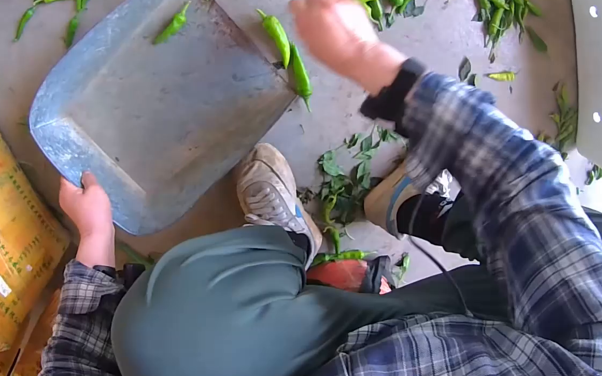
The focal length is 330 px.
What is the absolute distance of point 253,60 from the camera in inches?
18.22

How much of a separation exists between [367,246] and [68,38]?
26.88 inches

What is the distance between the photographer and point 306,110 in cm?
52.1

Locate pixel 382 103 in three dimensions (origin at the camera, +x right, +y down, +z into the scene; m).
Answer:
(0.091, -0.089, 0.345)

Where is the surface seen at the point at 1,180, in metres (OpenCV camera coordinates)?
(-0.523, 0.004, 0.404)

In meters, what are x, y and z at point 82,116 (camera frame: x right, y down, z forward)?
(-0.367, -0.115, 0.460)

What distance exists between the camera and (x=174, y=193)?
49.5 cm

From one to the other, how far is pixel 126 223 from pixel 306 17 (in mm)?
376

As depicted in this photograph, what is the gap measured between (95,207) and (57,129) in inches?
6.29

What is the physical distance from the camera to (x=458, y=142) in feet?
0.943

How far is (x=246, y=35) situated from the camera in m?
0.443

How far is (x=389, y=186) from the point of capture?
0.585 m

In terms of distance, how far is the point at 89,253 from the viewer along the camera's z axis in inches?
13.62

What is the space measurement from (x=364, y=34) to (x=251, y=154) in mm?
258

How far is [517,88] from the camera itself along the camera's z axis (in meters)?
0.568

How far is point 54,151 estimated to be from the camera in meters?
0.368

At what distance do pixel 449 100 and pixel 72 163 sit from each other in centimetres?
49.2
